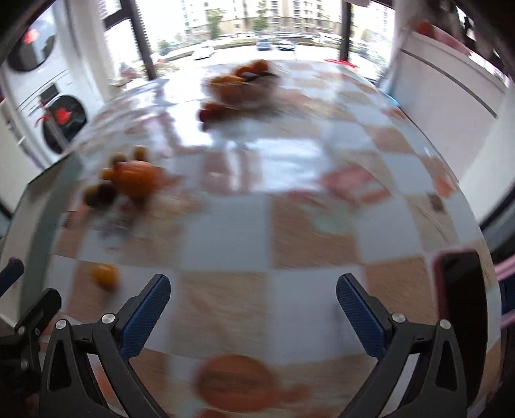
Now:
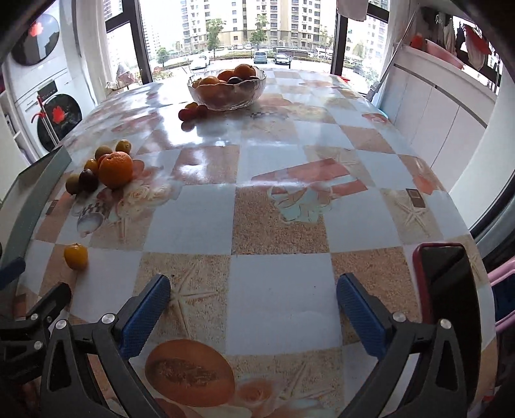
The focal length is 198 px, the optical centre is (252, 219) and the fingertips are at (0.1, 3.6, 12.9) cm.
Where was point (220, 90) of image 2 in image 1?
[240, 89]
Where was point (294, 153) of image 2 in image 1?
[319, 157]
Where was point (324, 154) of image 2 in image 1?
[349, 157]
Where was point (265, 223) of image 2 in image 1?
[297, 235]
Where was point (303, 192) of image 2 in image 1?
[331, 200]
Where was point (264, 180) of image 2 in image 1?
[293, 188]
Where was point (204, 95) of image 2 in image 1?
[223, 94]
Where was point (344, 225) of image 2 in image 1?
[371, 233]
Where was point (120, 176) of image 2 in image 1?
[143, 187]
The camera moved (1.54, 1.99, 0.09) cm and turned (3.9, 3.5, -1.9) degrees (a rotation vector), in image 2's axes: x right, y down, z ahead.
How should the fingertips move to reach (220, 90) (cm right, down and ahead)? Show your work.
Same point in image 1: (240, 89)
Lens distortion: too large to triangulate
Estimated depth ≈ 23.1 cm
Right of the camera ≈ -4.4 cm
Down from the camera ≈ -18.0 cm
Offset = (right, down, depth) − fingertips = (-4.4, -18.0, 23.1) − (0.1, 3.6, 12.9) = (-4.5, -21.6, 10.2) cm
Between the fingers? no
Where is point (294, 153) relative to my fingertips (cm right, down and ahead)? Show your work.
Same point in image 1: (319, 157)
Lens distortion: small
Without the rotation = (319, 157) rotated by (-3.9, -3.5, 1.9) degrees = (306, 174)
Parallax in y = 174 − 153 = 21 px
Pixels from centre = 174 − 219 = -45 px
Depth = (focal length × move down − pixels from centre × move ahead) / parallax = (198 × 1.99 − (-45) × 0.09) / 21 = (394.02 − (-4.05)) / 21 = 398.07 / 21 = 19.0 cm
Right of the camera ≈ 4.3 cm
Down from the camera ≈ -6.7 cm
Offset = (right, down, depth) − fingertips = (4.3, -6.7, 19.0) − (0.1, 3.6, 12.9) = (4.2, -10.3, 6.1) cm
Between the fingers? no
